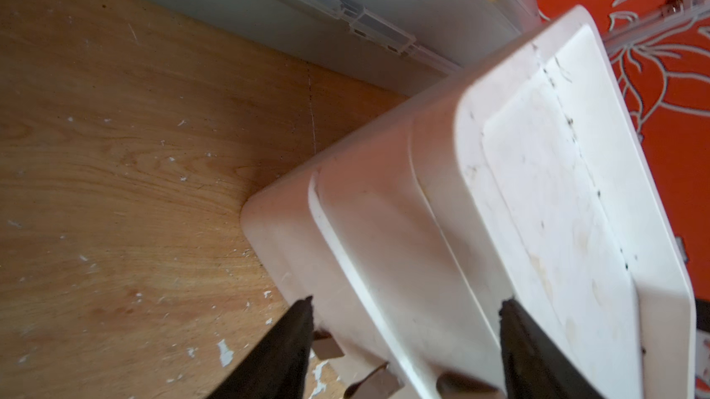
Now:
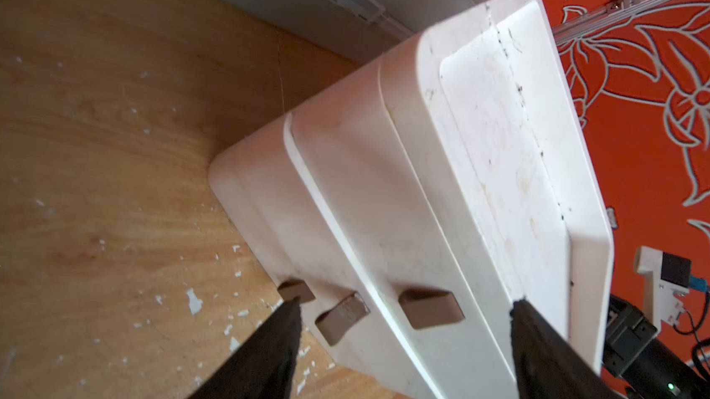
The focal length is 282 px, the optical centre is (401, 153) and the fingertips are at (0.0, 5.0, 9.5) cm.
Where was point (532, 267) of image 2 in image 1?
[598, 348]
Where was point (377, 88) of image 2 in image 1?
[407, 159]
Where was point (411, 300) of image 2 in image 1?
[452, 390]
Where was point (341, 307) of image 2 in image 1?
[372, 380]
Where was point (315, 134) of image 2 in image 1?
[341, 198]
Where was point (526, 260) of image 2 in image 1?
[591, 342]
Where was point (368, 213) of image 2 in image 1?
[401, 286]
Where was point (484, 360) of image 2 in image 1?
out of view
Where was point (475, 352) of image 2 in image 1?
out of view
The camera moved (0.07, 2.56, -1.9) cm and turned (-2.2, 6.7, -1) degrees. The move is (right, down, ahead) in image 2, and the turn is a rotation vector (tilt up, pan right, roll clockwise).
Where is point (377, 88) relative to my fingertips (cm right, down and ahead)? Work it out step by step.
In image 1: (407, 159)
Lens distortion: small
Corrected for the turn = (407, 159) rotated by (2.2, -6.7, 1) degrees = (374, 148)
Shift in y = 148 - 88 = 60 px
Pixels from centre = 148 - 153 = -5 px
Depth = (focal length * move down - pixels from centre * move ahead) / shift = (282 * 2.56 - (-5) * (-1.9)) / 60 = (721.92 - 9.5) / 60 = 712.42 / 60 = 11.9 cm
Right of the camera = (x - centre x) * depth / focal length = (377 - 401) * 11.9 / 282 = -1.0 cm
Down from the camera = (y - centre y) * depth / focal length = (88 - 153) * 11.9 / 282 = -2.7 cm
From the fingertips = (right, down, depth) - fingertips = (-1.0, -2.7, 11.9) - (0.0, 5.0, 9.5) = (-1.0, -7.7, 2.4) cm
Is that point where the fingertips would close? no
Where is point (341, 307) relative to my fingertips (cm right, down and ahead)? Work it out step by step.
In image 1: (372, 380)
Lens distortion: small
Corrected for the turn = (372, 380) rotated by (2.2, -6.7, 1) degrees = (336, 366)
Shift in y = 366 - 307 = 59 px
Pixels from centre = 366 - 153 = 213 px
Depth = (focal length * move down - pixels from centre * move ahead) / shift = (282 * 2.56 - 213 * (-1.9)) / 59 = (721.92 - (-404.7)) / 59 = 1126.62 / 59 = 19.1 cm
Right of the camera ~ -4.1 cm
Down from the camera ~ 9.8 cm
From the fingertips = (right, down, depth) - fingertips = (-4.1, 9.8, 19.1) - (0.0, 5.0, 9.5) = (-4.1, 4.8, 9.6) cm
Is that point where the fingertips would close? no
